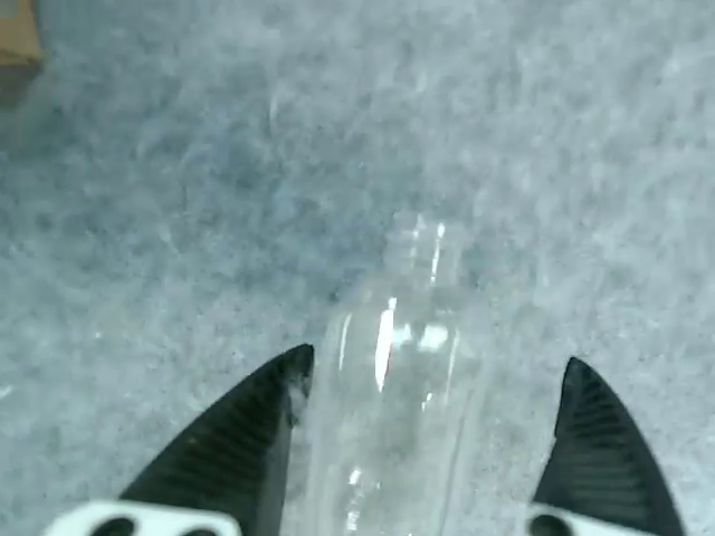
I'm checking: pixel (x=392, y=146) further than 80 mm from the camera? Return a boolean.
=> True
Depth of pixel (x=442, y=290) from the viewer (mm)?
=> 142
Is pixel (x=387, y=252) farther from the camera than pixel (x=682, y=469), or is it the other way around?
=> pixel (x=682, y=469)
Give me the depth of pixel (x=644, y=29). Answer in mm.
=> 124
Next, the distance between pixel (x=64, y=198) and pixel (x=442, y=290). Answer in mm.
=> 105
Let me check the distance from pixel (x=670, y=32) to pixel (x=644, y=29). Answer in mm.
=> 7
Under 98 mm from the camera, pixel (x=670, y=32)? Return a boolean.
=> False
